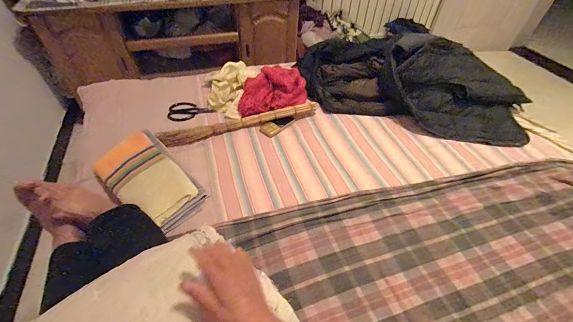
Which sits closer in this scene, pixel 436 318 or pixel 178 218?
pixel 436 318

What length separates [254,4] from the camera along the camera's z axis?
1.465 m

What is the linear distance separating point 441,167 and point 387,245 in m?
0.355

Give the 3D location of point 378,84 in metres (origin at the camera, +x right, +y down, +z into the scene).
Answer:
(0.350, -0.292, 1.050)

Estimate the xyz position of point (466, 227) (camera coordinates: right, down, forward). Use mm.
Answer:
(467, 173, 719)

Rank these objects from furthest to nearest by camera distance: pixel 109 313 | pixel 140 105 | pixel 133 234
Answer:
pixel 140 105
pixel 133 234
pixel 109 313

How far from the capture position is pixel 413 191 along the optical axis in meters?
0.776

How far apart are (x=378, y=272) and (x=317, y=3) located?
197.6 cm

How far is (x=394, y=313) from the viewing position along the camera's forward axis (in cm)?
57.0

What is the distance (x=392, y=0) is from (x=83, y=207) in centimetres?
251.3

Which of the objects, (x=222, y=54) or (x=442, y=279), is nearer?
(x=442, y=279)

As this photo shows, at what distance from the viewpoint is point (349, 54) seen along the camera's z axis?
1.121 metres

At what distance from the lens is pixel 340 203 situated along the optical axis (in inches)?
29.10

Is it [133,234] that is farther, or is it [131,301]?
[133,234]

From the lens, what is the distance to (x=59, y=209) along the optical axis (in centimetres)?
59.2

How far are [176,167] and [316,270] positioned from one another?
47.4cm

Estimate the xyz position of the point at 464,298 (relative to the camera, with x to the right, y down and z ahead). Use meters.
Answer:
(0.384, 0.296, 0.598)

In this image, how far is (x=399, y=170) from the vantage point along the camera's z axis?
85.1cm

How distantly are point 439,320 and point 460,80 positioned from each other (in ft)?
2.669

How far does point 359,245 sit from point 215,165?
0.459 meters

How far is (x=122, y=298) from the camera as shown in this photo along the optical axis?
0.400 meters

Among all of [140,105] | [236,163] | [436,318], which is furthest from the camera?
[140,105]

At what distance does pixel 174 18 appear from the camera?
143.0 cm
